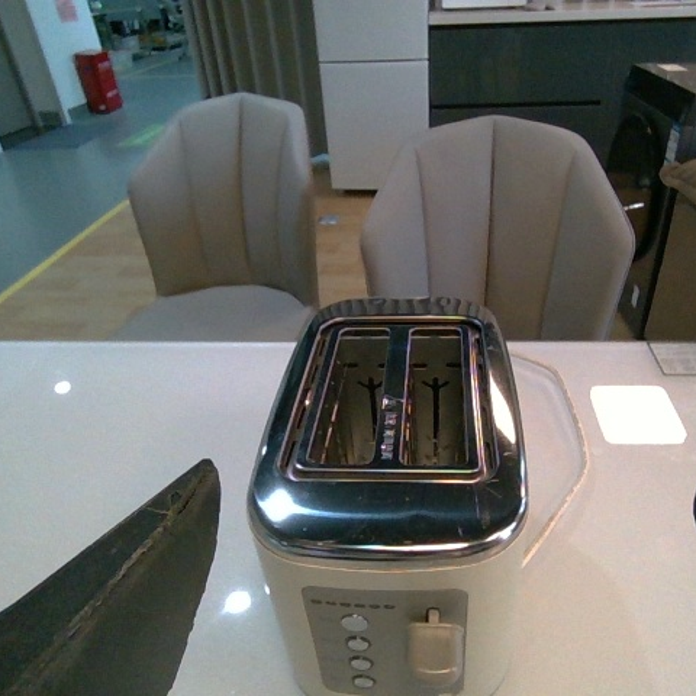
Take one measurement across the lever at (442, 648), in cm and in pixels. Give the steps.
Real size ≈ 3.0 cm
Edge pixels: (408, 648), (463, 648)
Size in pixels = 463 - 408 = 55 px
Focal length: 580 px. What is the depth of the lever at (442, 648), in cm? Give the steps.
Distance = focal length × real size / size in pixels = 580 × 3.0 / 55 = 31.6 cm
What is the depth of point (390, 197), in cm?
106.6
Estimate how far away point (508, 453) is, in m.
0.32
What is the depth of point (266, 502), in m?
0.30
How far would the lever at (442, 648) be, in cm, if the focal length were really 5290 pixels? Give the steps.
Distance = focal length × real size / size in pixels = 5290 × 3.0 / 55 = 288.5 cm
